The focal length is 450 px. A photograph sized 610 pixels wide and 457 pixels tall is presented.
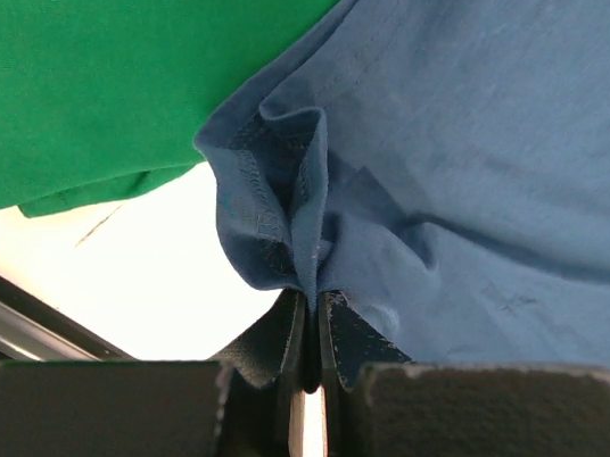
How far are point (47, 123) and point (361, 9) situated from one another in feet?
0.392

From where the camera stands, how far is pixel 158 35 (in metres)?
0.149

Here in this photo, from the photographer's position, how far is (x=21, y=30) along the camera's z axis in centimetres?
14.5

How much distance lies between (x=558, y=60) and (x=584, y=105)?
0.026 m

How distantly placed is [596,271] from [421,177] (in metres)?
0.122

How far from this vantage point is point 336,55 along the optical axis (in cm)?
16.0

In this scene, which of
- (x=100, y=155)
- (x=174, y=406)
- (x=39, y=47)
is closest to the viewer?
(x=174, y=406)

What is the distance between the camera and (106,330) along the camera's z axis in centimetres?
25.4

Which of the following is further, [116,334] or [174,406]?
[116,334]

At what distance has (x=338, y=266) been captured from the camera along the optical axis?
0.650 feet

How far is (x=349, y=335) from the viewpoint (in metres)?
0.090

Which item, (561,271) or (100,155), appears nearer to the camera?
(100,155)

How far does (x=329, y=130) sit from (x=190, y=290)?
11.7 cm

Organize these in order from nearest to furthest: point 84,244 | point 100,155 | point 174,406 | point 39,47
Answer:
point 174,406
point 39,47
point 100,155
point 84,244

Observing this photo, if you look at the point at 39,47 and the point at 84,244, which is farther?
the point at 84,244

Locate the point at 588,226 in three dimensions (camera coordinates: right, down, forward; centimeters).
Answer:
(14.5, -0.1, 22.1)

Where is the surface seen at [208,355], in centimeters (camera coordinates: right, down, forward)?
(-5.8, 7.6, 26.9)

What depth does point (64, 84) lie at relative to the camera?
156 millimetres

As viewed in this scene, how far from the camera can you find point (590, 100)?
189mm

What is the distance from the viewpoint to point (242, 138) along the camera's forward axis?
0.165 meters

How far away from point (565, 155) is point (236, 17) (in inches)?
6.15

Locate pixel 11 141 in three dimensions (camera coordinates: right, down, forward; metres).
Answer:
(-0.109, -0.032, 0.167)

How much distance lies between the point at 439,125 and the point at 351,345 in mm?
132
